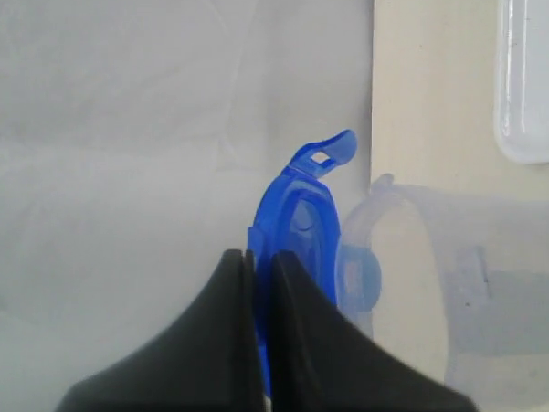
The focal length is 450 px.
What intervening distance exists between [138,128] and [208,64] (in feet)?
0.356

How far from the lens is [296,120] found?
1.740 ft

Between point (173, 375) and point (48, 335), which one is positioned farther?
point (48, 335)

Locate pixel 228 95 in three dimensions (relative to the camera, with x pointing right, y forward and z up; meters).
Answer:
(-0.053, 0.514, 0.128)

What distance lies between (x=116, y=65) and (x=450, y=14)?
0.342m

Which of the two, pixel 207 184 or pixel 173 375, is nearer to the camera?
pixel 173 375

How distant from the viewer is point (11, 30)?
463mm

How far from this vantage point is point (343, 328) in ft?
0.269

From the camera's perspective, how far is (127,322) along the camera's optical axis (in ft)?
1.592

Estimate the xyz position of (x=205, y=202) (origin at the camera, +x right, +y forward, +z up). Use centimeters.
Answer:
(-7.9, 50.7, 0.4)

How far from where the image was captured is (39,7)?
0.470 meters

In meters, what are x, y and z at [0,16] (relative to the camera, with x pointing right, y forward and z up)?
(-0.286, 0.460, 0.197)

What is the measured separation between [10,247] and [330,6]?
447 mm

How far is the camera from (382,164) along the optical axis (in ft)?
1.684

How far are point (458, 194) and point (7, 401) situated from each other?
47.3 centimetres

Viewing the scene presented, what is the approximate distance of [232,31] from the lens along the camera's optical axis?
51.5cm

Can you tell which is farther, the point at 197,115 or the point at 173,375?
the point at 197,115

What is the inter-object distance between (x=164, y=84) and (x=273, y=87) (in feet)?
0.410

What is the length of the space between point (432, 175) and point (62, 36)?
407 mm

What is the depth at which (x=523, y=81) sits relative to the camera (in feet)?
1.023

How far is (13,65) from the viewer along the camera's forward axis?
464mm
